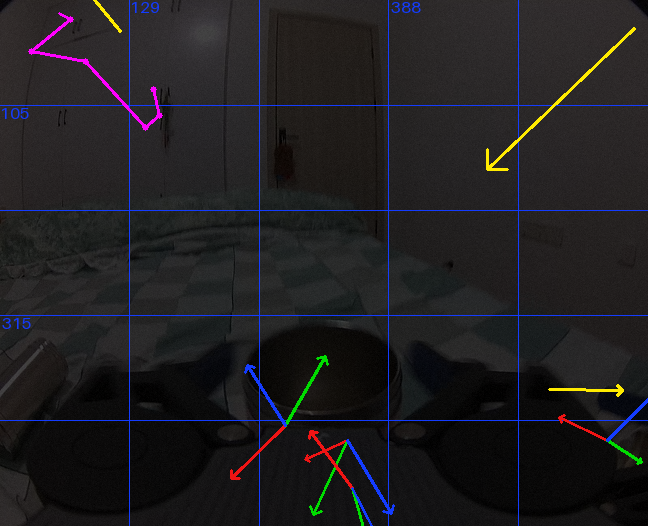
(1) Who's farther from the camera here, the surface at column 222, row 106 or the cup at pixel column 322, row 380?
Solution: surface at column 222, row 106
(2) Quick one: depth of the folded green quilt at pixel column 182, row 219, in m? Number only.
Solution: 0.87
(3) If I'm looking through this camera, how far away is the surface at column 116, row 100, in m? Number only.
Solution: 1.52
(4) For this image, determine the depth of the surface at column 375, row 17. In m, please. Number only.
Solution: 1.95
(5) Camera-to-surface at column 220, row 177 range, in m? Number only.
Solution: 1.95
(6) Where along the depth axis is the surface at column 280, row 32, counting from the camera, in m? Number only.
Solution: 1.78
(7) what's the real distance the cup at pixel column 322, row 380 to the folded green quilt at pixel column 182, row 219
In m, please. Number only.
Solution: 0.87
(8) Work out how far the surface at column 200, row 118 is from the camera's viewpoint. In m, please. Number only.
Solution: 1.79
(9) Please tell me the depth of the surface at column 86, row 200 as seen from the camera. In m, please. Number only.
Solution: 1.63
